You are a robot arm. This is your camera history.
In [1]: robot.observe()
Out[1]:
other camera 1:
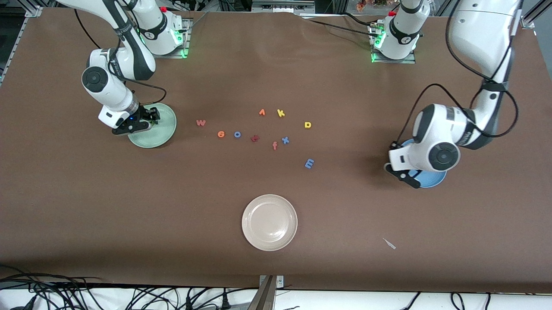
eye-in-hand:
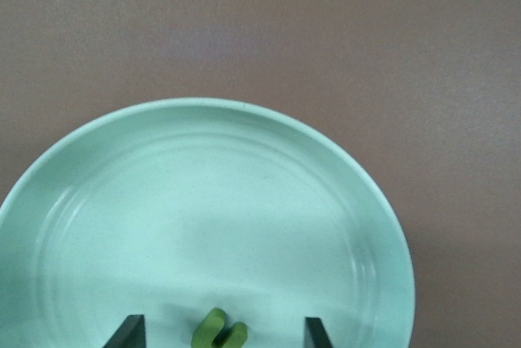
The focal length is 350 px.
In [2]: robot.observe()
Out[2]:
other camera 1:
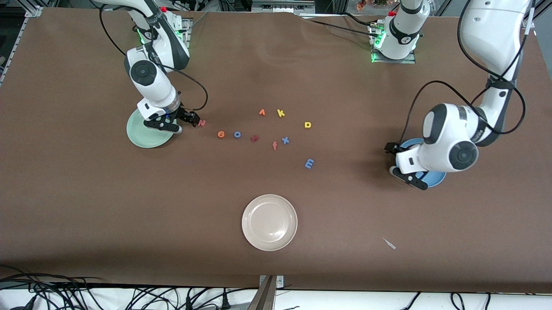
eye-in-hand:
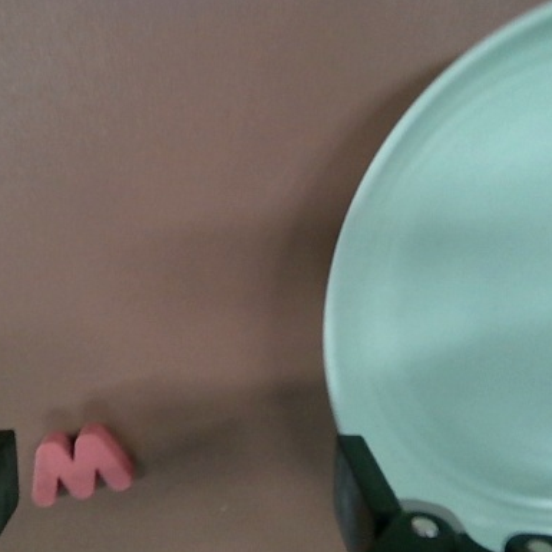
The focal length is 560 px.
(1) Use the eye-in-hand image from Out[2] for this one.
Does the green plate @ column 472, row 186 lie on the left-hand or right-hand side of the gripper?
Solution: right
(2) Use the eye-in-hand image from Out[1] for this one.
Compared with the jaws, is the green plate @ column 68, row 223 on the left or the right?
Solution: left
